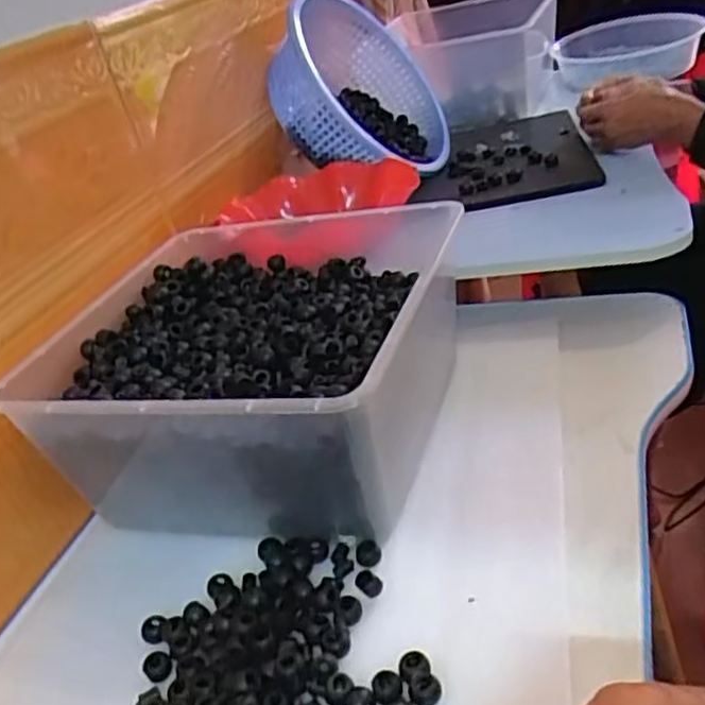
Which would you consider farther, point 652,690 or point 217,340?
point 217,340

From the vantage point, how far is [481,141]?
3.471 feet

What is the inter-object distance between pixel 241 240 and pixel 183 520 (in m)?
0.320

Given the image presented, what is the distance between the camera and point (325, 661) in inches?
17.08

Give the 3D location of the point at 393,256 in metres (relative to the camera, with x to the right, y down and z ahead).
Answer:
(0.045, -0.104, 0.800)

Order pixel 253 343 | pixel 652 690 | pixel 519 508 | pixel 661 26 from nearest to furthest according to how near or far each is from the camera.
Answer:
1. pixel 652 690
2. pixel 519 508
3. pixel 253 343
4. pixel 661 26

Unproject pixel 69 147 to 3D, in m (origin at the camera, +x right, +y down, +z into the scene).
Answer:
(-0.247, -0.180, 0.655)

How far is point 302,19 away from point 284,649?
0.775 m

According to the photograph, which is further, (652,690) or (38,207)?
(38,207)

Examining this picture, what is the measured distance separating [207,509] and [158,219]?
0.354 meters

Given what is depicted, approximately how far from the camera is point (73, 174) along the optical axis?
26.15 inches

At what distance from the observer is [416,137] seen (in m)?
1.070

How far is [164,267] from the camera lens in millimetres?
713

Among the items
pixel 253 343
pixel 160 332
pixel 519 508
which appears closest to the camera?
pixel 519 508

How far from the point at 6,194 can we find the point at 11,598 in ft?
1.015

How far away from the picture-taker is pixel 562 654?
0.416m

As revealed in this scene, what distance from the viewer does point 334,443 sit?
0.451m

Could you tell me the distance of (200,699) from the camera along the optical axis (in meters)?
0.430

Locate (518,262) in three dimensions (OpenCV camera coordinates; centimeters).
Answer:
(16.0, -8.6, 70.4)

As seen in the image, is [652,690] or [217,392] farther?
[217,392]

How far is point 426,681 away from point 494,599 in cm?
7.2

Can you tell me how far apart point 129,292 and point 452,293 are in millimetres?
314

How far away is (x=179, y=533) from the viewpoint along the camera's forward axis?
57.0cm
